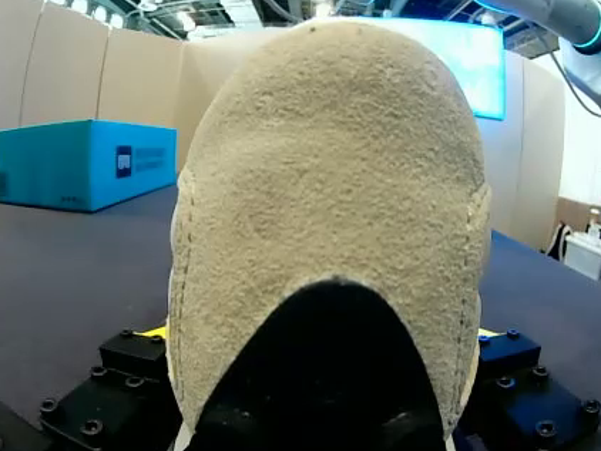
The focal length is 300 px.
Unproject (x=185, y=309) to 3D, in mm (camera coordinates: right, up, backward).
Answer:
(-29, -21, -70)

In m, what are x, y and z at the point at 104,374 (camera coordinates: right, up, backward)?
(-0.060, -0.046, -0.069)

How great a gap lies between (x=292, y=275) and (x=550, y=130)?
313.0 cm

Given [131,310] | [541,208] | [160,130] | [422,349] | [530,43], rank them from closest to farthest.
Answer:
1. [422,349]
2. [131,310]
3. [160,130]
4. [541,208]
5. [530,43]

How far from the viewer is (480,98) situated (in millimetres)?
1529

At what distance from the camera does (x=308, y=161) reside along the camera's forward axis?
2.65 inches

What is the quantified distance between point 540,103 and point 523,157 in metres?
0.584

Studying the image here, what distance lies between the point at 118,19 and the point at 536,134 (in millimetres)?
6786

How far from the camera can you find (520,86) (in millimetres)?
1823

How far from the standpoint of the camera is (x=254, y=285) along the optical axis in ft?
0.216

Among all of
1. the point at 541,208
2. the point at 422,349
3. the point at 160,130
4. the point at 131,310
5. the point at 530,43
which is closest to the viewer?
the point at 422,349

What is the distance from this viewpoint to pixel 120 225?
34.1 cm

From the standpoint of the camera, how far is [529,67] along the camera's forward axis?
178.8 cm

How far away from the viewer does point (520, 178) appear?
6.714 feet

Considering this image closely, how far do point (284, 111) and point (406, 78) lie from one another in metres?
0.033

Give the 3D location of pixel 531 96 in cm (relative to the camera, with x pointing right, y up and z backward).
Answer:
(200.2, 109.8, -186.3)

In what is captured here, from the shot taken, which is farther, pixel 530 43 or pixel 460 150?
pixel 530 43

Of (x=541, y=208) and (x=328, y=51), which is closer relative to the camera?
(x=328, y=51)

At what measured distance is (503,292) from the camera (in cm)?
21.2

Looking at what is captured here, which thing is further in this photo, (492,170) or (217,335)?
(492,170)

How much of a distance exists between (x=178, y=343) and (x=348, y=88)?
0.077 m

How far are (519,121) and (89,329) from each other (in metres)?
2.768

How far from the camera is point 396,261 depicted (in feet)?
0.211
